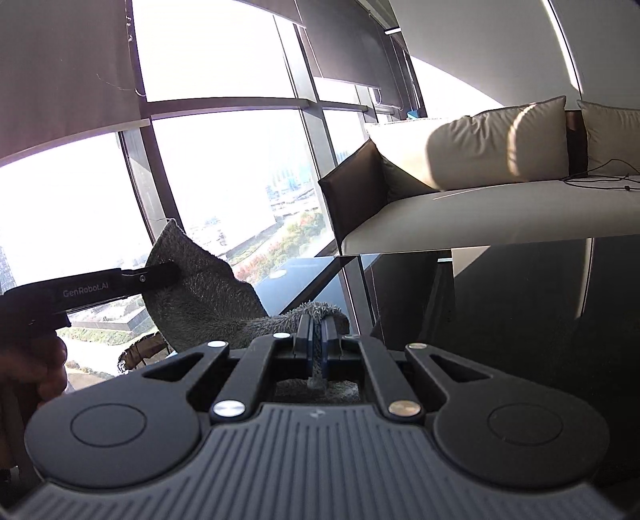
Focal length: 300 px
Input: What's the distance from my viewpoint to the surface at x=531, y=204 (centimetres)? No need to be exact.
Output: 77 centimetres
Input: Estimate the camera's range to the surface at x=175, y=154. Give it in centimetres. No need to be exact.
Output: 126 centimetres
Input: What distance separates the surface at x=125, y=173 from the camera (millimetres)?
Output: 1045 millimetres
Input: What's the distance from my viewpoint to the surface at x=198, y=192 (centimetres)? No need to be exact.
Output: 137 centimetres
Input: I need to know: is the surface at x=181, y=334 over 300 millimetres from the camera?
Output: no
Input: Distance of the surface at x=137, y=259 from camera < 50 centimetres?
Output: no
